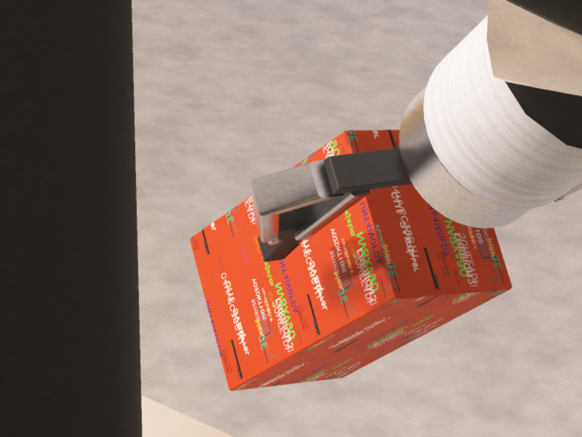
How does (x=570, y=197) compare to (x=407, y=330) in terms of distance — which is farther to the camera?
(x=570, y=197)

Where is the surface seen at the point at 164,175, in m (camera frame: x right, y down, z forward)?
(-0.177, -0.060, 2.587)

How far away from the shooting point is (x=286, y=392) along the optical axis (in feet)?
6.91

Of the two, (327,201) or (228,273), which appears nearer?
(327,201)

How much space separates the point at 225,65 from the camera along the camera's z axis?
2.95m

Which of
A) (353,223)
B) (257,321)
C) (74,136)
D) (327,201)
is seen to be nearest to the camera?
(74,136)

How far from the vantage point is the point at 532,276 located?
2.39 m

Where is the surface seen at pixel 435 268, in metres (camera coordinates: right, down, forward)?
(0.061, 0.021, 0.782)

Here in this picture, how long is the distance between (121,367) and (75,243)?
4.6 cm

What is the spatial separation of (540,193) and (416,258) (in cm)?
10.9

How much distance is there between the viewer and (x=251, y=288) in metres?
0.84

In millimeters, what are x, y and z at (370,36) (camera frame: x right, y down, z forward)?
(134, -305, 3101)

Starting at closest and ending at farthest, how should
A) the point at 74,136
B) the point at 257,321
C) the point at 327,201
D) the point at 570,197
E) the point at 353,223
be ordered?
1. the point at 74,136
2. the point at 327,201
3. the point at 353,223
4. the point at 257,321
5. the point at 570,197

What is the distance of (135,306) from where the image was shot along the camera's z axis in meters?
0.45

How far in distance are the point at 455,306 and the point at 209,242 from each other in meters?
0.12

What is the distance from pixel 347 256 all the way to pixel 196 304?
1498 millimetres

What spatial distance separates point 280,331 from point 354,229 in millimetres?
70

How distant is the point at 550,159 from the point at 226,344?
24.9cm

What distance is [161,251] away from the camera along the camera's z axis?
238.9cm

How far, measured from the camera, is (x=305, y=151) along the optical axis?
268.5cm

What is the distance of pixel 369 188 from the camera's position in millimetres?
712

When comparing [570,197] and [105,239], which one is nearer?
[105,239]

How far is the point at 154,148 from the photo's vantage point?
266.5 cm
